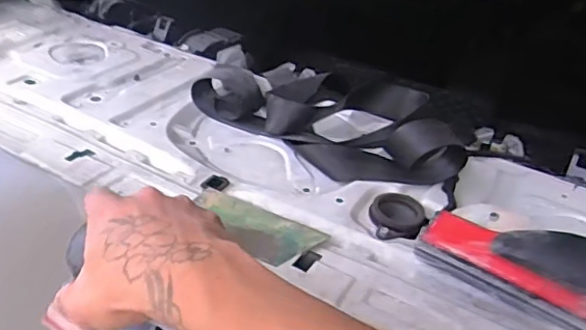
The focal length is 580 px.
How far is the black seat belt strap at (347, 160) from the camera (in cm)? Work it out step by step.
Edges: (191, 94), (471, 142)
Real span ≈ 37.6 cm
Span in the image = √((471 - 191)² + (142 - 94)²) = 284 px
Distance from the camera = focal length × real span / span in the image = 580 × 37.6 / 284 = 76.8 cm
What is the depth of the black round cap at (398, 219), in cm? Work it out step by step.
Edges: (368, 216), (426, 216)
Real span ≈ 6.1 cm
Span in the image = 426 - 368 = 58 px
Distance from the camera = focal length × real span / span in the image = 580 × 6.1 / 58 = 61.0 cm
